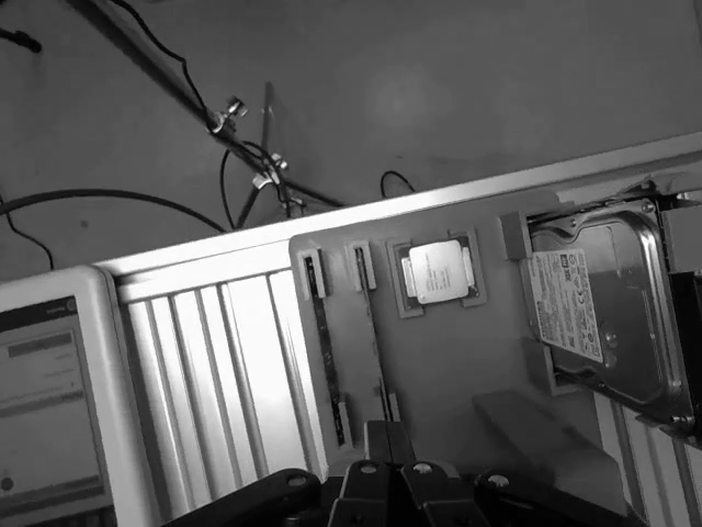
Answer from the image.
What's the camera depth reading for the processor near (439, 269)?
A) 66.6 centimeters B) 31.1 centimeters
B) 31.1 centimeters
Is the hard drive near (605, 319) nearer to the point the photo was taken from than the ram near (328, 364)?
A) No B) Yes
B) Yes
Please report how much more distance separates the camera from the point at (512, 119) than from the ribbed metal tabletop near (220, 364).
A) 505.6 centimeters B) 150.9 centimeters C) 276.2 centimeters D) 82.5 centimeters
D) 82.5 centimeters
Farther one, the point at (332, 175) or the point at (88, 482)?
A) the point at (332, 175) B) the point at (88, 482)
A) the point at (332, 175)
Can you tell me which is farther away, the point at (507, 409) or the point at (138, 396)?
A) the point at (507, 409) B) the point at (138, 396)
B) the point at (138, 396)
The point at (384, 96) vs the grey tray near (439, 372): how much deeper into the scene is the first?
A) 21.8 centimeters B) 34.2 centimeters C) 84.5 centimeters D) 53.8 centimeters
C) 84.5 centimeters
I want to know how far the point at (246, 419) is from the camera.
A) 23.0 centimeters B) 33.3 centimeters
B) 33.3 centimeters
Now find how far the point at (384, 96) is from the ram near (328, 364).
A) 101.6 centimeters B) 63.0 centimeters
A) 101.6 centimeters
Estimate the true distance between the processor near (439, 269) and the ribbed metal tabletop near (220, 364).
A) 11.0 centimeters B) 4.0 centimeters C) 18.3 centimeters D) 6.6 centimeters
C) 18.3 centimeters
